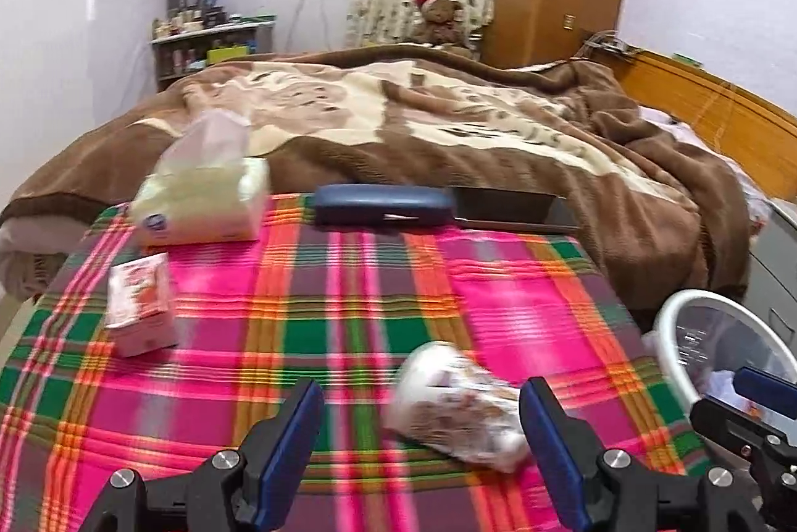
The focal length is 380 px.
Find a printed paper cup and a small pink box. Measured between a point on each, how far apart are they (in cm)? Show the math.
Printed paper cup: at (460, 414), depth ≈ 20.2 cm
Small pink box: at (142, 303), depth ≈ 22.2 cm
Gap in the image plane ≈ 23.3 cm
Depth gap = 22.2 − 20.2 = 2.0 cm
Distance = √(gap in the image plane² + depth gap²) = √(23.3² + 2.0²) = 23.4 cm
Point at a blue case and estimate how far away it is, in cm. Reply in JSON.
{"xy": [383, 206], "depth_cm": 37.5}
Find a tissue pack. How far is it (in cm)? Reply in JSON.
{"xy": [204, 198], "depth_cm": 31.1}
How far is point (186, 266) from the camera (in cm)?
30.7
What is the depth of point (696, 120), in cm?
114.7
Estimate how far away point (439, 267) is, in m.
0.34
